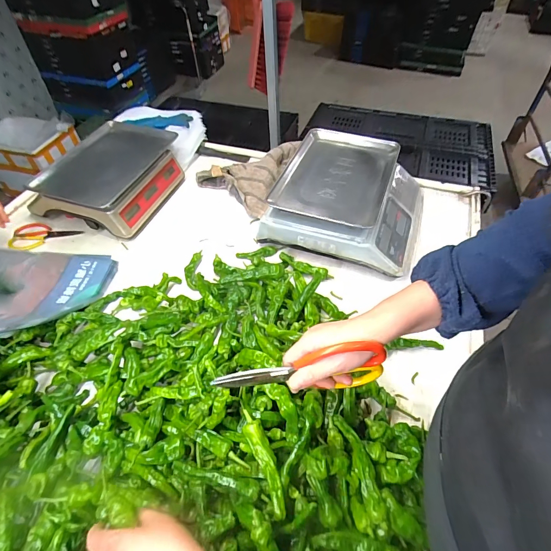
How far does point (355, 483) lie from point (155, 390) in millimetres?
333

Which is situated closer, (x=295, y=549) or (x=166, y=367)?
(x=295, y=549)

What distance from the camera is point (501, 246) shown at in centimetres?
36.0

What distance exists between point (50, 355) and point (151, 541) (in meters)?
0.395

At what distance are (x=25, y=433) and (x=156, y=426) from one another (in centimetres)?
19.9

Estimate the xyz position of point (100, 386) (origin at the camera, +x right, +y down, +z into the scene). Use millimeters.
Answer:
(-306, 195, 584)

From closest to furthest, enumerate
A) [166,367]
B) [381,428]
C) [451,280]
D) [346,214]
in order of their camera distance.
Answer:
[451,280] → [381,428] → [166,367] → [346,214]

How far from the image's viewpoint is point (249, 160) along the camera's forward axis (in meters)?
1.122

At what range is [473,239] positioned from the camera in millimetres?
400

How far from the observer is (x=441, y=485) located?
0.333m

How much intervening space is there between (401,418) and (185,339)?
0.400 meters

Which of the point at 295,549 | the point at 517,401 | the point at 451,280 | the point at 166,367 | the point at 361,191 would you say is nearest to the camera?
the point at 517,401

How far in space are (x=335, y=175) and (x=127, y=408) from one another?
0.659 m

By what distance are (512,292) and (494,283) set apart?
0.020 m

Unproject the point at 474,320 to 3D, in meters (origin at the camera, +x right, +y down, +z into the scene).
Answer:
(0.213, 0.049, 0.357)

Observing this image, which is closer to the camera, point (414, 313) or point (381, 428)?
point (414, 313)

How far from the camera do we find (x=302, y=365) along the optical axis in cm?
37.6

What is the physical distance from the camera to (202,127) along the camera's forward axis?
1.099 m

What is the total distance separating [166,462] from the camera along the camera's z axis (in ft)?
1.512

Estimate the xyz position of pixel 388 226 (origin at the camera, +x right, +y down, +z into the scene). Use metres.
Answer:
(0.253, -0.109, 0.747)

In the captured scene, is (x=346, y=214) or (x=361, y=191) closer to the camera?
(x=346, y=214)

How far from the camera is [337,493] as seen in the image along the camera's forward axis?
17.32 inches

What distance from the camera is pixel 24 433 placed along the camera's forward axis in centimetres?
50.0
